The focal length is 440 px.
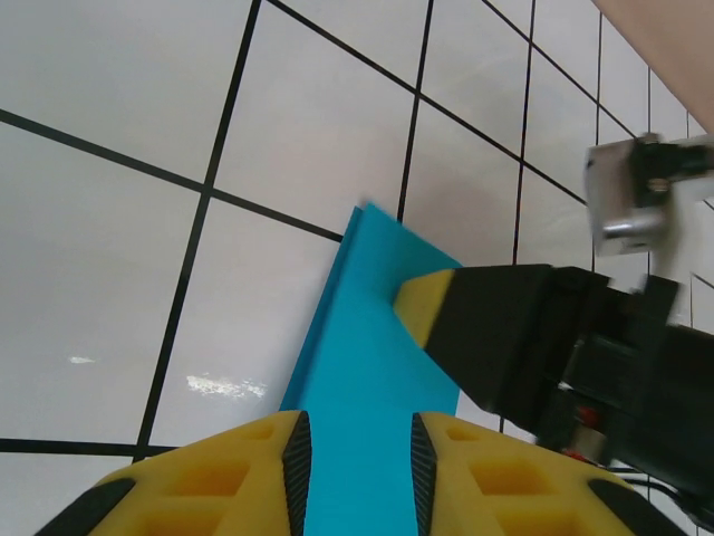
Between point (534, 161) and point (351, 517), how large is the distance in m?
0.260

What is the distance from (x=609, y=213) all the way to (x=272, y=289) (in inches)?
5.54

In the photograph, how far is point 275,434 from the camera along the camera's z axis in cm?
7.8

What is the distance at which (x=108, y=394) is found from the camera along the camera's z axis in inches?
5.95

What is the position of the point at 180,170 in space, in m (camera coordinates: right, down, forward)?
(-0.069, -0.039, 0.173)

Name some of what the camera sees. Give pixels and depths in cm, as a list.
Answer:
- paper (363, 357): 20.9 cm

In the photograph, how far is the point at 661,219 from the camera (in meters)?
0.164

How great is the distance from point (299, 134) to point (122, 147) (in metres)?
0.077

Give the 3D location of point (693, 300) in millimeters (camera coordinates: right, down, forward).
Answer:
(361, 32, 465)

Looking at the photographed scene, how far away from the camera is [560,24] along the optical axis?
361 mm

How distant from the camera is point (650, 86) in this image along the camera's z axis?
0.459 meters

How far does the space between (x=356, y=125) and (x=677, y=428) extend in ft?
0.602

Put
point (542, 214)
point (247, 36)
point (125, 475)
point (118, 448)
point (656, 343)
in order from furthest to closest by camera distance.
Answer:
point (542, 214)
point (247, 36)
point (118, 448)
point (656, 343)
point (125, 475)

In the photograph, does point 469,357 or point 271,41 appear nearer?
point 469,357

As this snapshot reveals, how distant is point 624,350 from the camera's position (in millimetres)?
134

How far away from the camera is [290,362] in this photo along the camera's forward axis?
0.192m

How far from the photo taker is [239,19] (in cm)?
19.5
